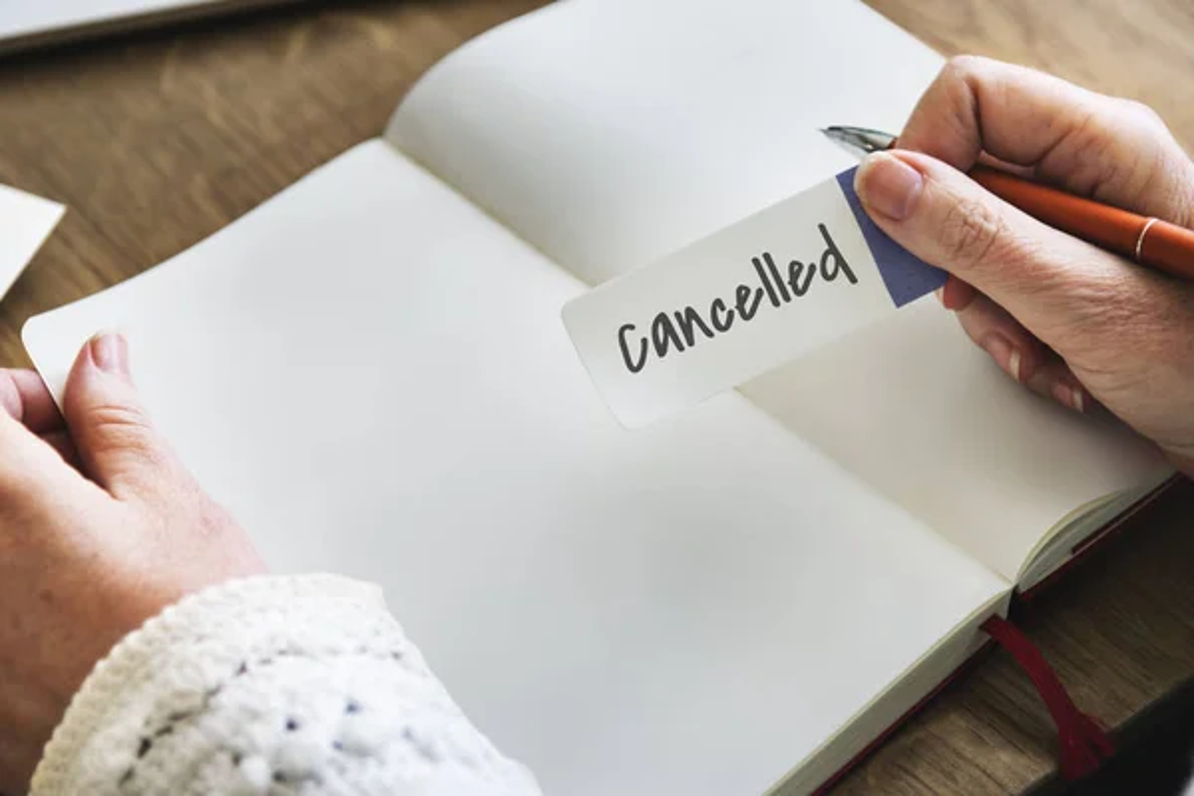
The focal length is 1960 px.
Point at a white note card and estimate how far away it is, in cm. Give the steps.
Pixel: (743, 301)
Edges: (588, 365), (890, 241)
Apparent size = sqrt((890 - 588)**2 + (365 - 241)**2) = 326 px
Physical size ~ 7.0 cm
Distance = focal length * physical size / apparent size = 1960 * 7.0 / 326 = 42.1 cm
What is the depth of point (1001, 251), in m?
0.414
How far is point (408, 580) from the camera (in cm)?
41.5
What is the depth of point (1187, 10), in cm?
55.7
